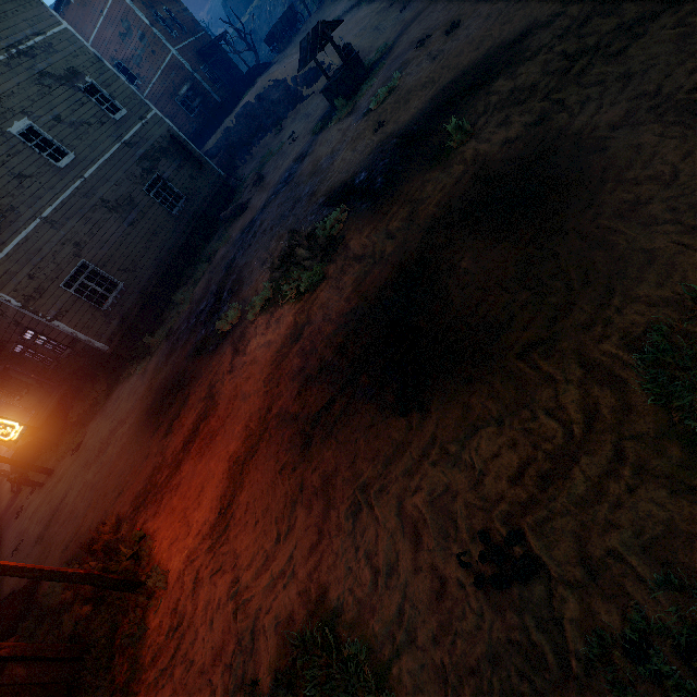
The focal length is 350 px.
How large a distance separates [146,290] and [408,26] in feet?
48.2

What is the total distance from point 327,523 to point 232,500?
76.3 inches

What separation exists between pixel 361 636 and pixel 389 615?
0.30 meters

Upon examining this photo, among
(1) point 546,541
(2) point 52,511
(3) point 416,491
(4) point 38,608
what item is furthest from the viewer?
(2) point 52,511

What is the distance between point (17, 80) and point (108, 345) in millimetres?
10453

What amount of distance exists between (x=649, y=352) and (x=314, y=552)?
3389mm

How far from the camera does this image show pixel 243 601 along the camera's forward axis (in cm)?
374

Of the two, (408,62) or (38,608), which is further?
(408,62)

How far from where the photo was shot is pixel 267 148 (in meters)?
21.1

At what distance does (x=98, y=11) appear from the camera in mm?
23547

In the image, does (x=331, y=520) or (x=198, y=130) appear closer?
(x=331, y=520)

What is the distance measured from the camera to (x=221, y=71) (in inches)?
1169

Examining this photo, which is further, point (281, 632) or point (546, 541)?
point (281, 632)

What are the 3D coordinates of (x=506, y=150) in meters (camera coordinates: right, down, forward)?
(2.22, -2.77, 4.88)

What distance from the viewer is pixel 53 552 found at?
835 cm

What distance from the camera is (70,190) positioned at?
1335cm

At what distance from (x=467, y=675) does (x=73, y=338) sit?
1494 centimetres

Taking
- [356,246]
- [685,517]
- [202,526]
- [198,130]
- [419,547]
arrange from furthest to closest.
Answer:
[198,130]
[356,246]
[202,526]
[419,547]
[685,517]

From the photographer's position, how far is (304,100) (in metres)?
20.3

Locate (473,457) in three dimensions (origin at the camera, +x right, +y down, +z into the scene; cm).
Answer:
(105, 92, 294)

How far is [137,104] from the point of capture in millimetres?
16578

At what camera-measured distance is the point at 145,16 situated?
78.3 feet

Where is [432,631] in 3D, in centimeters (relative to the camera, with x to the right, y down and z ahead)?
(60, 202, 249)
